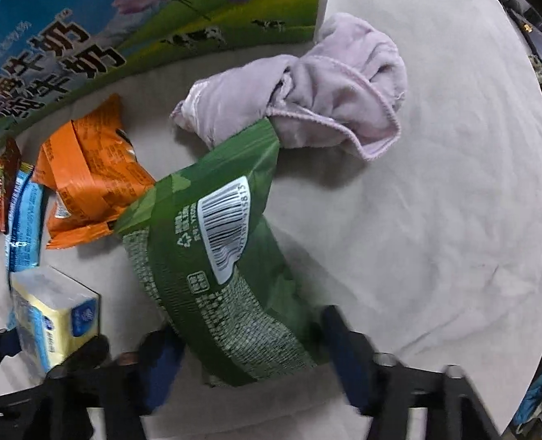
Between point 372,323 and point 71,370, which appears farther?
point 372,323

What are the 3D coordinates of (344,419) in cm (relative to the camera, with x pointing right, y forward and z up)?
(4.0, 9.4, -10.0)

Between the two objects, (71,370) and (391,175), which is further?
(391,175)

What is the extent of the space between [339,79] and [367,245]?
0.070m

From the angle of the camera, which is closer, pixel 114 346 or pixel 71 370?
pixel 71 370

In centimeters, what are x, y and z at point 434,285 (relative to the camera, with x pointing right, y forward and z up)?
(7.7, 9.6, -2.8)

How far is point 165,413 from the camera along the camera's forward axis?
0.097 m

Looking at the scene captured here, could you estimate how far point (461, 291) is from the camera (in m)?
0.095

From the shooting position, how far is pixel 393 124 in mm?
93

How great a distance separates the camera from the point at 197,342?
0.253 ft

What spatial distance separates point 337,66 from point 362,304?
0.101 m

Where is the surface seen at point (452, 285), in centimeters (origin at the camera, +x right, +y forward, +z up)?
(8.9, 9.6, -2.9)

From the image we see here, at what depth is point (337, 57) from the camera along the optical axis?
0.093 meters

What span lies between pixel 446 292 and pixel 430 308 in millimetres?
12

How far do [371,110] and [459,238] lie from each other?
0.075m

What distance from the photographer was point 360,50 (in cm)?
9.1

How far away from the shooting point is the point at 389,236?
100mm

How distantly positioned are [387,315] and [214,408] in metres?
0.094

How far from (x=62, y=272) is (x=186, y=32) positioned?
143 mm

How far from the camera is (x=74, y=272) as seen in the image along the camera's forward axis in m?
0.104

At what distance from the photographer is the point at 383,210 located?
0.101 metres
